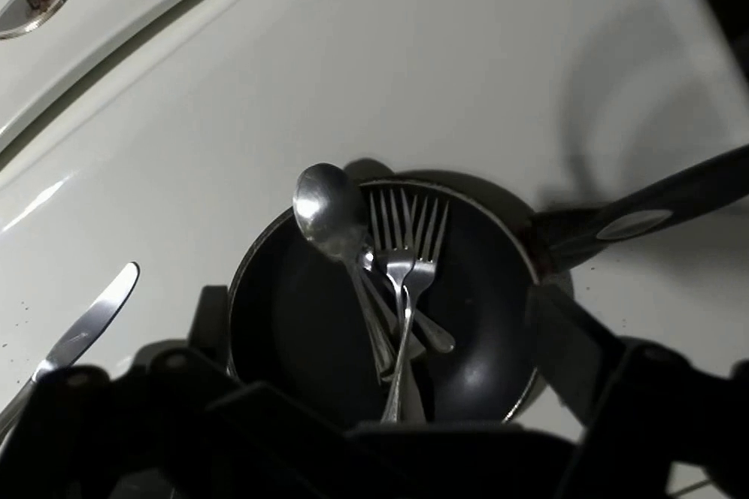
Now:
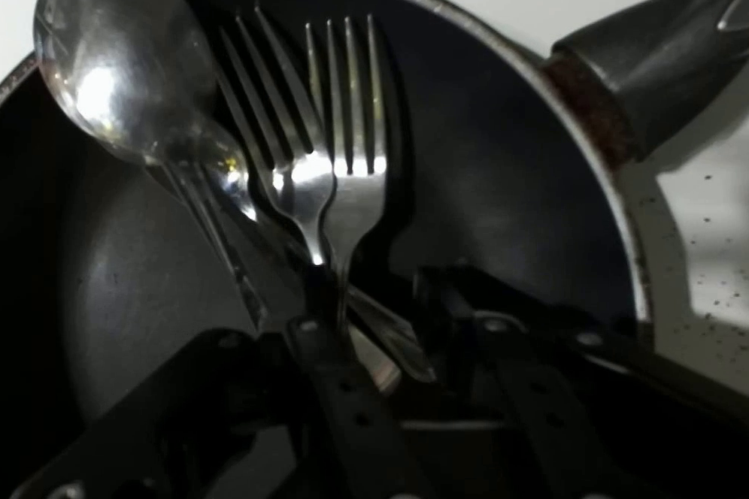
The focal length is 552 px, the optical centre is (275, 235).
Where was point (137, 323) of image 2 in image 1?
[305, 315]
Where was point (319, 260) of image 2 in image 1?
[400, 297]
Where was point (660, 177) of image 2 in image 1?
[571, 266]
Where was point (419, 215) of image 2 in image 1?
[452, 276]
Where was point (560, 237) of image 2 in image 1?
[516, 301]
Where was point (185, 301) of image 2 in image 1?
[330, 307]
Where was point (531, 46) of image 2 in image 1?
[521, 197]
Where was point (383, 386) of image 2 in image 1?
[423, 353]
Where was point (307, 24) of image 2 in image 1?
[416, 197]
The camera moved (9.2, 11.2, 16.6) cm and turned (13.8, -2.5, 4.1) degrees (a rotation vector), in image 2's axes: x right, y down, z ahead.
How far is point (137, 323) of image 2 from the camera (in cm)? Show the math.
Same point in image 1: (305, 315)
Lens distortion: small
Without the rotation = (305, 315) rotated by (-13.8, 2.5, -4.1) degrees = (343, 456)
Disparity in x = 343 - 137 = 206 px
Pixels from centre = 343 - 275 = 68 px
Depth = (focal length * move right - pixels from centre * move ahead) / disparity = (552 * 9.2 - 68 * 16.6) / 206 = (5078.4 - 1128.8) / 206 = 3949.6 / 206 = 19.2 cm
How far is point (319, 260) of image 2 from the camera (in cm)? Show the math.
Same point in image 1: (400, 297)
Lens distortion: small
Without the rotation = (400, 297) rotated by (-13.8, 2.5, -4.1) degrees = (443, 429)
Disparity in y = 429 - 260 = 169 px
Pixels from centre = 429 - 235 = 194 px
Depth = (focal length * move down - pixels from centre * move ahead) / disparity = (552 * 11.2 - 194 * 16.6) / 169 = (6182.4 - 3220.4) / 169 = 2962 / 169 = 17.5 cm
